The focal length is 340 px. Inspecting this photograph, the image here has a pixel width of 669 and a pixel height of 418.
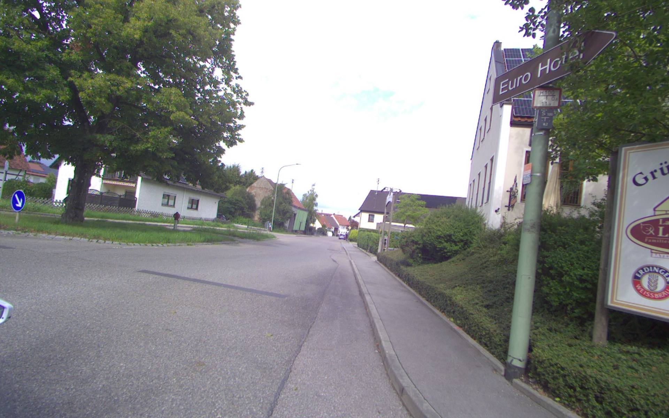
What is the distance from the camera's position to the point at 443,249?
8.30 m

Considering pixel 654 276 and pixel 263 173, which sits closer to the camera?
pixel 654 276

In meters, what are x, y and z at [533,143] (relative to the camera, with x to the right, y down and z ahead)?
(2.11, -0.77, 3.66)

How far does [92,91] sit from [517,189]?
53.4ft

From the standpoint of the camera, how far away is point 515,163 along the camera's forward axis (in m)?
16.5

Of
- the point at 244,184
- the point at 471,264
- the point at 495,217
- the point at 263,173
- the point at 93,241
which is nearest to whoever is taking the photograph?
the point at 471,264

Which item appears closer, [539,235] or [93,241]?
[539,235]

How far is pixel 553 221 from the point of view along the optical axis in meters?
3.98

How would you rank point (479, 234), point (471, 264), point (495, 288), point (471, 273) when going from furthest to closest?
point (479, 234) → point (471, 264) → point (471, 273) → point (495, 288)

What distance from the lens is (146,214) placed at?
27.9m

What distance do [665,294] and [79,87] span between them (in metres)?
13.0

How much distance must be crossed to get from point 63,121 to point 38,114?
755 mm

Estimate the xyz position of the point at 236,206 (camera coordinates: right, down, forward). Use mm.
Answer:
(-15050, -1690, 51848)

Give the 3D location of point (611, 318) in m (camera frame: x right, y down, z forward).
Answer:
(2.48, 0.87, 3.09)

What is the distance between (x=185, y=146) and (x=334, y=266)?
8242 mm

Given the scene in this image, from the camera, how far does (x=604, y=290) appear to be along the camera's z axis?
10.2 ft

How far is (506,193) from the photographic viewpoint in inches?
649

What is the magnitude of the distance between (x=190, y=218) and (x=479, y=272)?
30173 mm

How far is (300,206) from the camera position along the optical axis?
73.4 meters

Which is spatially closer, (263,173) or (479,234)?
(479,234)

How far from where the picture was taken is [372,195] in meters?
58.1

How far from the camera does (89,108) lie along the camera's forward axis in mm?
12870

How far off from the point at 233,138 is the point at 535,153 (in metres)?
13.1
